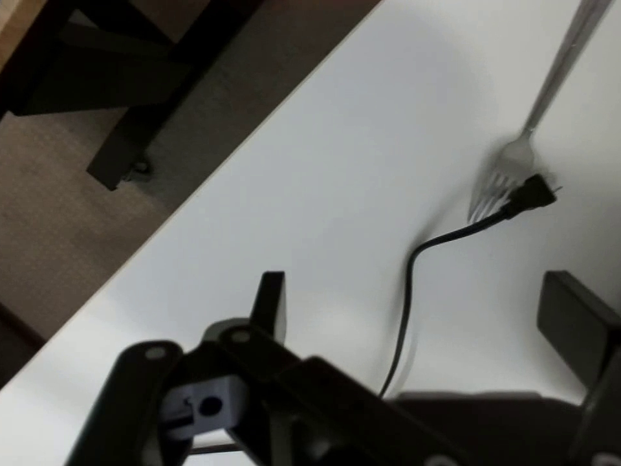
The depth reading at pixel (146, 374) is 4.0 in.
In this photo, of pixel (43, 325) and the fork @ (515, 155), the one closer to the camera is the fork @ (515, 155).
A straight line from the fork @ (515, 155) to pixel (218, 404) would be 12.6 in long.
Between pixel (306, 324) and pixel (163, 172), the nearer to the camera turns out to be pixel (306, 324).
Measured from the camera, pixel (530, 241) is 15.4 in away.
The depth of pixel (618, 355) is 3.9 in.
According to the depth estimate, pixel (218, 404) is 4.5 in from the camera.
